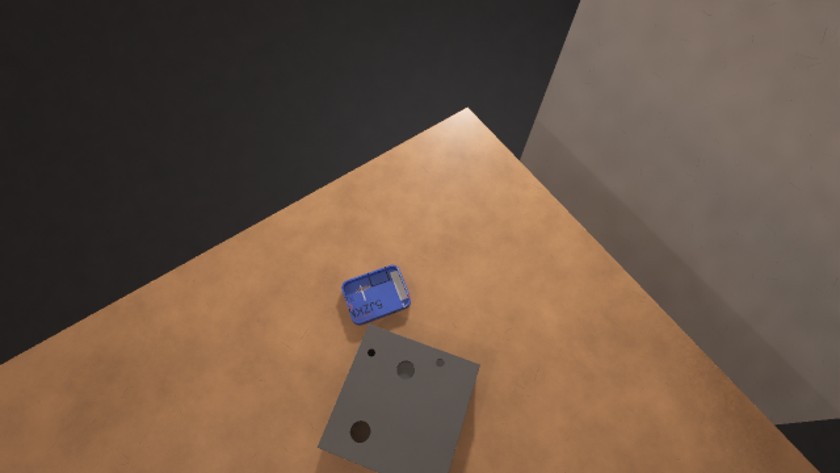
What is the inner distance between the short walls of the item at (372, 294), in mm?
74 millimetres
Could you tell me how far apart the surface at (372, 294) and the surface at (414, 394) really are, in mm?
140 millimetres
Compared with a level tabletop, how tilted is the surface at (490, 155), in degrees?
0°
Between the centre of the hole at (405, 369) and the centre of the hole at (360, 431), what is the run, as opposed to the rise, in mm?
79 millimetres
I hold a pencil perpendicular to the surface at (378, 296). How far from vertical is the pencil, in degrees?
0°
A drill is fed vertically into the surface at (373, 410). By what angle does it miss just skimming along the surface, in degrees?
90°
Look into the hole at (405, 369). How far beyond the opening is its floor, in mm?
6 millimetres
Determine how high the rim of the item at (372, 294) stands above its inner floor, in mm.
9 millimetres
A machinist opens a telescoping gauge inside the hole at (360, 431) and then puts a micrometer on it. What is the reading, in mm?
22 millimetres
